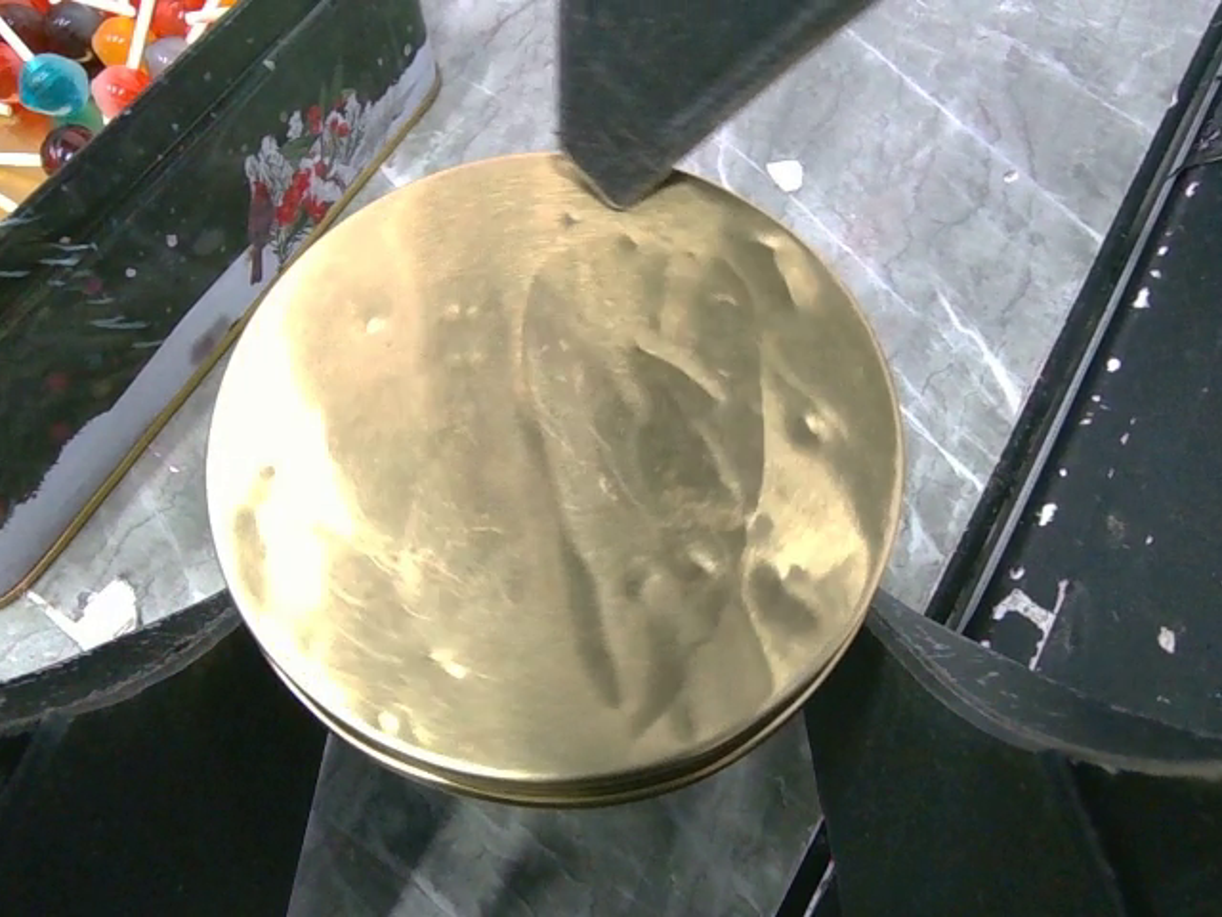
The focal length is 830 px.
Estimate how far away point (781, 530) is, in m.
0.091
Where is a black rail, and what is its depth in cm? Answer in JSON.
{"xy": [1215, 440], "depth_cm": 16.8}
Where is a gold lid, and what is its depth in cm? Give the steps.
Position in the image: (554, 457)
Edges: (212, 429), (896, 533)
Size in the image = √((896 − 212)² + (533 − 429)²) = 692 px
True size ≈ 7.9 cm
Distance = focal length × true size ÷ size in the image = 830 × 7.9 ÷ 692 = 9.5 cm
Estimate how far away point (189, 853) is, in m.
0.062
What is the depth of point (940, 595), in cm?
15.6
